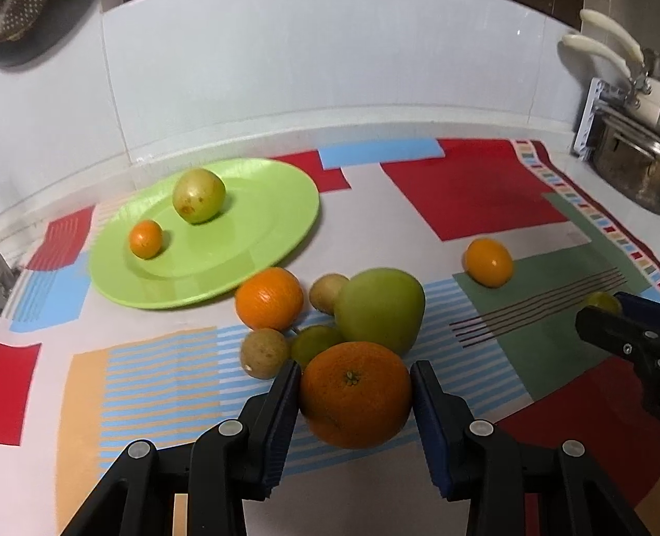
In the real scene, the point at x=288, y=470 and the point at x=509, y=366 are separated by 0.14 meters, point to point.
The range from the camera to the point at x=509, y=366 is 0.16 meters.
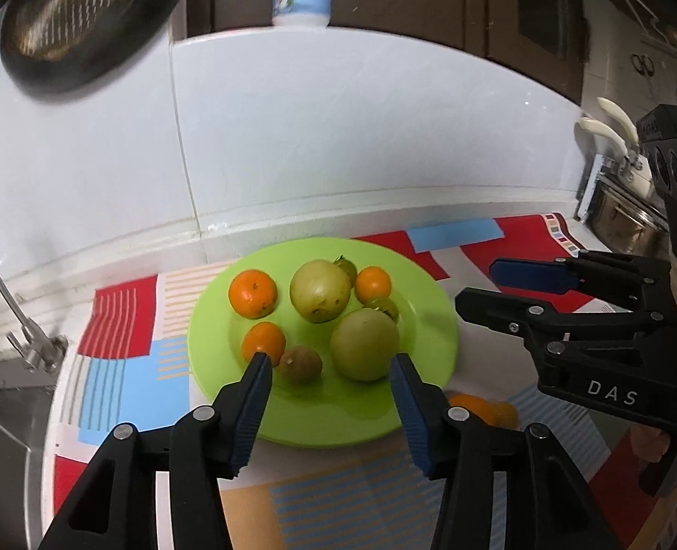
In the real scene, the point at x=279, y=274 and the point at x=376, y=321 are separated by 0.12 meters, point to point.
The range from the camera to the point at x=397, y=338 is 0.19 meters.
